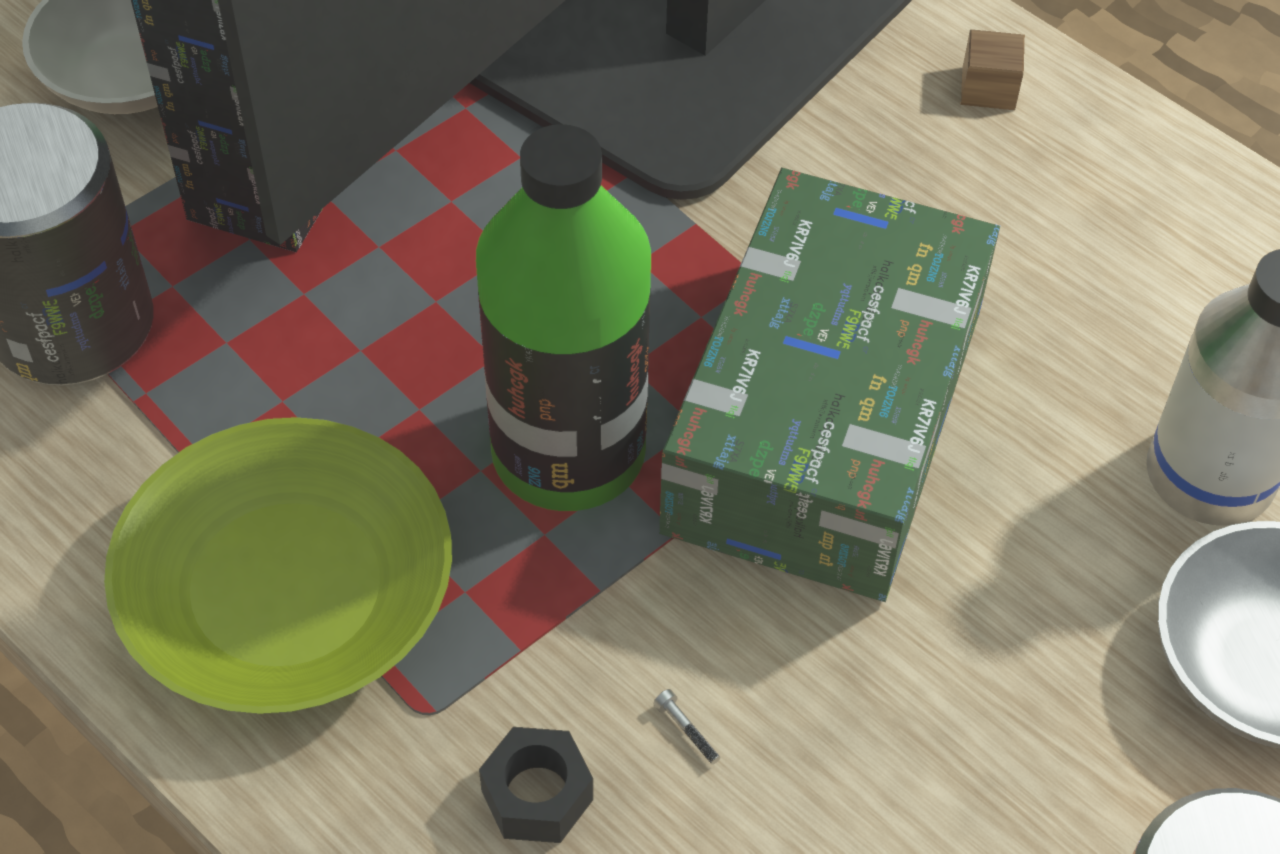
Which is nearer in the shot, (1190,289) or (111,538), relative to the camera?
(111,538)

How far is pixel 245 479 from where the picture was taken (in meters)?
0.884

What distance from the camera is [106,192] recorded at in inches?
33.76

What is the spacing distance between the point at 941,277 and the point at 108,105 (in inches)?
16.03

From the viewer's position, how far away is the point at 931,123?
1.026 metres

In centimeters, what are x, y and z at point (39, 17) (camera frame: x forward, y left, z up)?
(102.1, 29.6, 20.2)

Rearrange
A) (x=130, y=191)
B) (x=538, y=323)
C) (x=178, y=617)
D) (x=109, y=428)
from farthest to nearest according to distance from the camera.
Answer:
(x=130, y=191), (x=109, y=428), (x=178, y=617), (x=538, y=323)

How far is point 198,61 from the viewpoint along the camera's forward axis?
88.2cm

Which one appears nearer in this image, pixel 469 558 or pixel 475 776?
pixel 475 776

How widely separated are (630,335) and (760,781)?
7.25 inches

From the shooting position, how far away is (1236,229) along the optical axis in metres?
0.989

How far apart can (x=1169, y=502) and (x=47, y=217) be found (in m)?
0.488

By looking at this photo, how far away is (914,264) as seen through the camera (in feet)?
2.915

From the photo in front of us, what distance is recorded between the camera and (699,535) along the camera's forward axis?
0.873 m

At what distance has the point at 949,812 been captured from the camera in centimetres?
81.4

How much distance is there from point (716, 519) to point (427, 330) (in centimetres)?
17.6

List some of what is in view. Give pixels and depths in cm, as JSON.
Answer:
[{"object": "plate", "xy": [278, 565], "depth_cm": 86.8}, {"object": "bottle", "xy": [565, 328], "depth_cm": 78.5}]

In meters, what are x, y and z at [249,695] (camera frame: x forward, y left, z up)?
(0.817, 0.154, -0.106)
